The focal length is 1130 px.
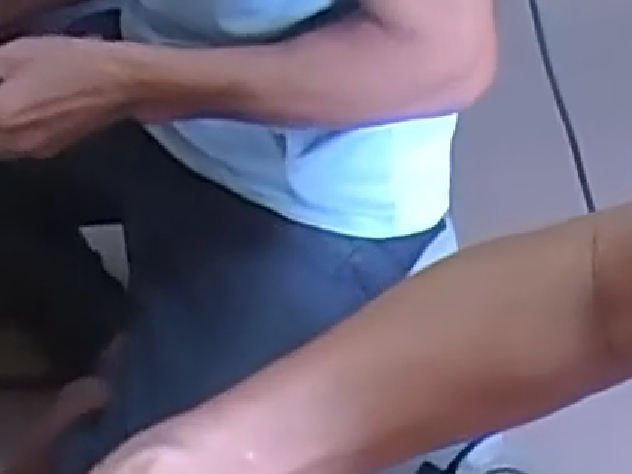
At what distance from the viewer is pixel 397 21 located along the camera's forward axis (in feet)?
2.50

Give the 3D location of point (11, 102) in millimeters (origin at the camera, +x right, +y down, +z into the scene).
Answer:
(-207, -91, 767)

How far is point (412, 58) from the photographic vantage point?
2.551ft

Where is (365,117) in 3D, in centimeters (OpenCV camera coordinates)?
(3.6, -8.6, 81.2)

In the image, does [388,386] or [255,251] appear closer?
[388,386]

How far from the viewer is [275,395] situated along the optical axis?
1.248ft

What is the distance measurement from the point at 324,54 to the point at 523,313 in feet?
1.32

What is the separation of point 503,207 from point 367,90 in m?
0.48

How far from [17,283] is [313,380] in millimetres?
963

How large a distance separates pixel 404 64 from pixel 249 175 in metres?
0.17

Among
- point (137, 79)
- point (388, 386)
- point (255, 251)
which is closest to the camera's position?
point (388, 386)

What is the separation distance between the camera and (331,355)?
39.4 cm

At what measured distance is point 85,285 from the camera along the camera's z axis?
123.1 cm

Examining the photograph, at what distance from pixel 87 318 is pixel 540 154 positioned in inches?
20.66

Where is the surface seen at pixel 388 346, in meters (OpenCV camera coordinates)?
(0.026, 0.039, 0.399)

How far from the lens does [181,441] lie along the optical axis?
35.7 centimetres

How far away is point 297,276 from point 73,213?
0.39 meters

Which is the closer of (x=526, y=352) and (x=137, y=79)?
(x=526, y=352)

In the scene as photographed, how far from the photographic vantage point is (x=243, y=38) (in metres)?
0.85

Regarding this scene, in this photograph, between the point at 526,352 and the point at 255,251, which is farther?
the point at 255,251

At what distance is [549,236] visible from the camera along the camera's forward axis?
0.43 meters

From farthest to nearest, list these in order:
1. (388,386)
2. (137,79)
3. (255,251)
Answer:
(255,251) > (137,79) > (388,386)

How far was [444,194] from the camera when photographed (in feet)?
3.27
